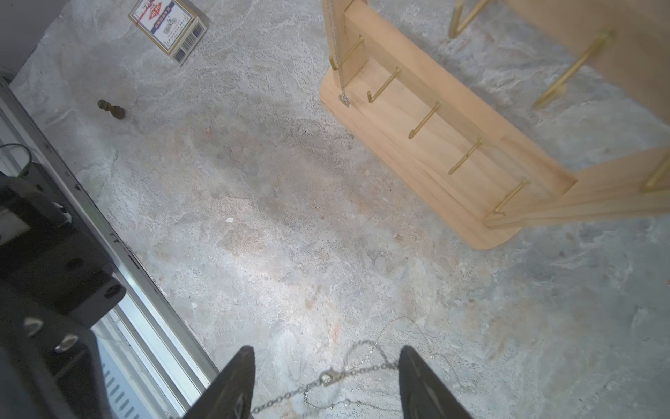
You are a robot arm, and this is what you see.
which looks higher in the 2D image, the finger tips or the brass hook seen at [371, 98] the brass hook seen at [371, 98]
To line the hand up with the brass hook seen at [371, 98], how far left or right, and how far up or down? right 0.049 meters, up 0.086 meters
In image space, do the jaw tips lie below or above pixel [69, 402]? above
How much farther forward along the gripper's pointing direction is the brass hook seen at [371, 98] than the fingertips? 0.226 meters
